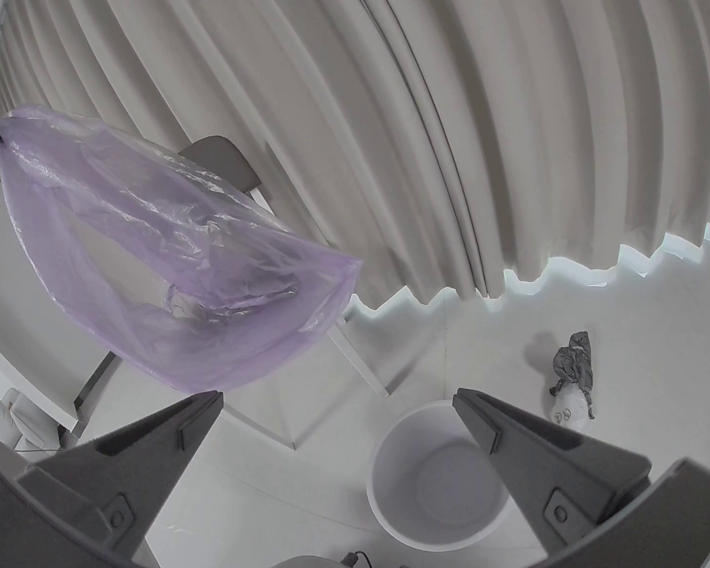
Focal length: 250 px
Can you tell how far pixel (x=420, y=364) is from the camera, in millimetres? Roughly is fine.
About 726 mm
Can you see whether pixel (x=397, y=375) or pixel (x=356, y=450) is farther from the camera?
Pixel (x=397, y=375)
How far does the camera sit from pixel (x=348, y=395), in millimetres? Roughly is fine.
About 746 mm
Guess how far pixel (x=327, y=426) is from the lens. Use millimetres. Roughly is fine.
About 691 mm
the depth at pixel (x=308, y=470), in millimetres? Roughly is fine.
About 601 mm
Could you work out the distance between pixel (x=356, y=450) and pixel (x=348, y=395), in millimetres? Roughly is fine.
About 175 mm
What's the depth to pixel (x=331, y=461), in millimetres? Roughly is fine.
About 603 mm
